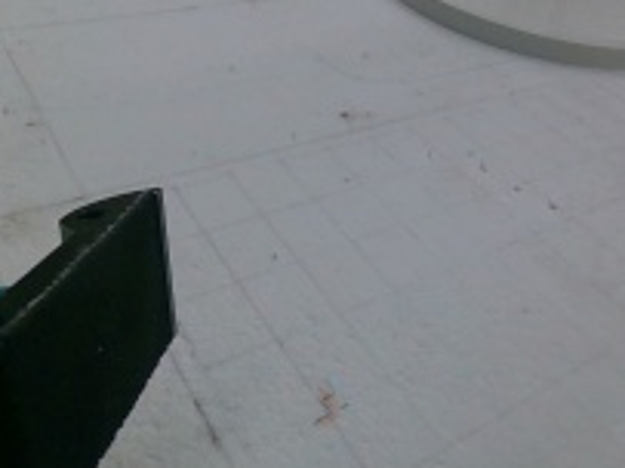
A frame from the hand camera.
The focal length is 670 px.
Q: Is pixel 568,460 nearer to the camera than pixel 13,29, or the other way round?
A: Pixel 568,460.
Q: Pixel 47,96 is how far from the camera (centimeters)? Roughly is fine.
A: 26 centimeters.
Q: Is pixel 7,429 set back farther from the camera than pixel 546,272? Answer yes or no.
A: No.
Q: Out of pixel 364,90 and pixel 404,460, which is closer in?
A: Pixel 404,460.
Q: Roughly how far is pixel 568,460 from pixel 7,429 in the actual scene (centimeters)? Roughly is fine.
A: 14 centimeters.
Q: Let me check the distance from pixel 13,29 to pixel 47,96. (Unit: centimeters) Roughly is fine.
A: 6 centimeters.
